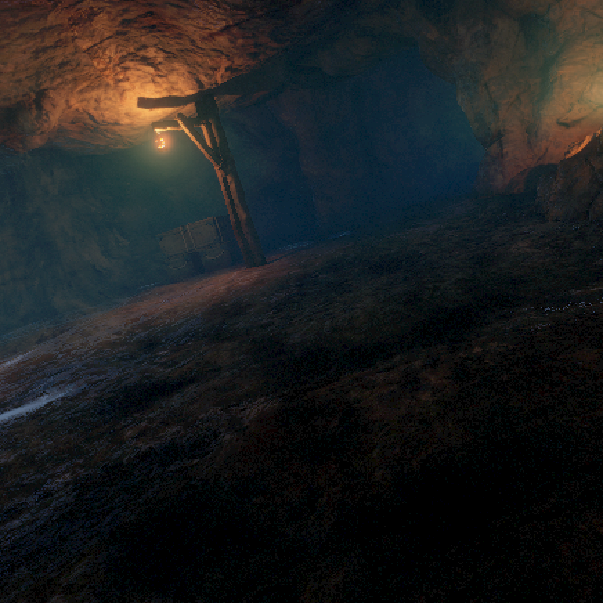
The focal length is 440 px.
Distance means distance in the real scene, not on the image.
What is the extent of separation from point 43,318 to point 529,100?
1645cm

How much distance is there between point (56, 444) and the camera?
12.3ft

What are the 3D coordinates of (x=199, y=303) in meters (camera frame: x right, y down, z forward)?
(-1.96, -0.01, 8.80)

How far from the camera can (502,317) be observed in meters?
3.29

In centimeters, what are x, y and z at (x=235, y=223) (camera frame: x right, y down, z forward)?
(-173, -213, 1173)

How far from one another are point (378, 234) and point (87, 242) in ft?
39.6

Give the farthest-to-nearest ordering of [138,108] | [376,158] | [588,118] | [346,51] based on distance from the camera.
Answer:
[376,158]
[346,51]
[138,108]
[588,118]

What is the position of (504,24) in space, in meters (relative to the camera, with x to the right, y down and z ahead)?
(4.62, -6.33, 9.21)

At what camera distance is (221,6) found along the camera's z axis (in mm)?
6684

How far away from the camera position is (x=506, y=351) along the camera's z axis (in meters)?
2.44

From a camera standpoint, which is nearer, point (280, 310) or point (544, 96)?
point (280, 310)

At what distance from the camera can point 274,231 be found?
1758 centimetres

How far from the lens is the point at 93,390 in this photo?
496 centimetres

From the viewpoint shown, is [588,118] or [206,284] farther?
[206,284]

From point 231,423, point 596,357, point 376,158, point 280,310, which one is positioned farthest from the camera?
point 376,158

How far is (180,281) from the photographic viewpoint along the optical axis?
47.3 feet

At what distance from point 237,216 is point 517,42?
8.03m

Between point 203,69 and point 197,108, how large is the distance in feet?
5.60

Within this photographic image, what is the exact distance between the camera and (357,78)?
14185mm

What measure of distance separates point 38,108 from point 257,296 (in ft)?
22.7

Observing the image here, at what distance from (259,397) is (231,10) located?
6469 mm

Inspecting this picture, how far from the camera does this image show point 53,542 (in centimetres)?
237

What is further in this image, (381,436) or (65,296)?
(65,296)
